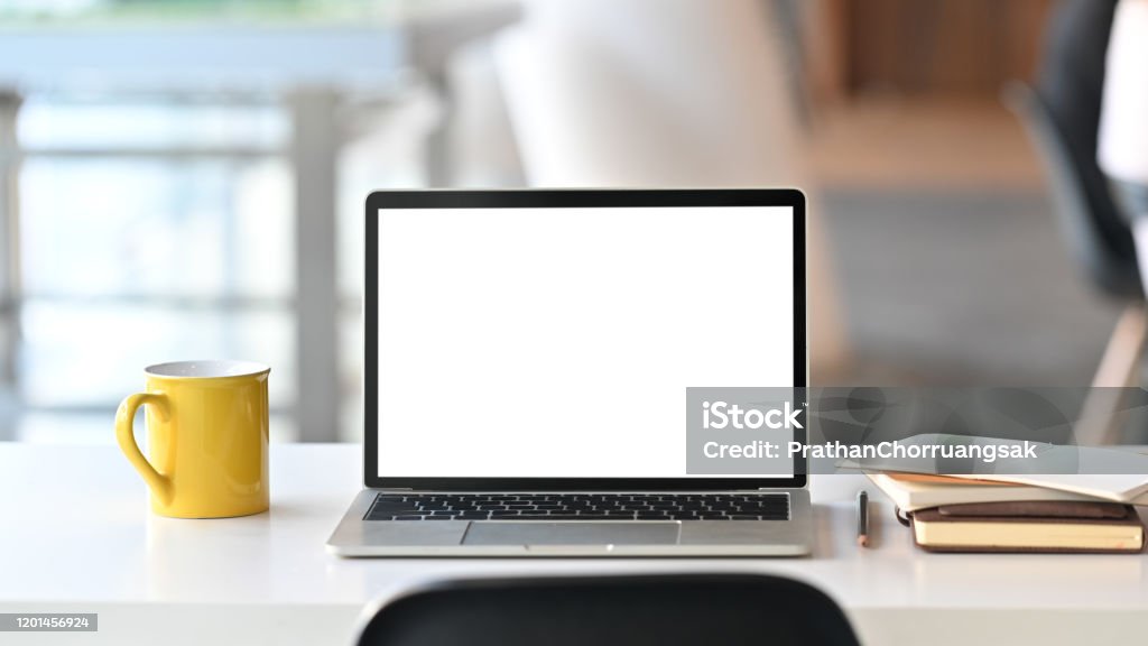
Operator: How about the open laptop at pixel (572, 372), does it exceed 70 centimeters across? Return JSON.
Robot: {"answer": false}
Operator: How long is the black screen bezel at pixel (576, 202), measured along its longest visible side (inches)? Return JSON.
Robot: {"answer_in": 12.0}
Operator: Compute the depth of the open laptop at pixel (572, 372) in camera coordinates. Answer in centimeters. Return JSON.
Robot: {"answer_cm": 141.9}
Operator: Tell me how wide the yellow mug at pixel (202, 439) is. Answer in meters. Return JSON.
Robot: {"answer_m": 0.106}
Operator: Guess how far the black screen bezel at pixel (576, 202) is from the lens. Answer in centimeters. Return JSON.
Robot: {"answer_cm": 141.5}
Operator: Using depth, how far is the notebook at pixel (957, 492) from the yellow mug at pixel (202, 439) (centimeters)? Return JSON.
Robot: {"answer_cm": 49.9}
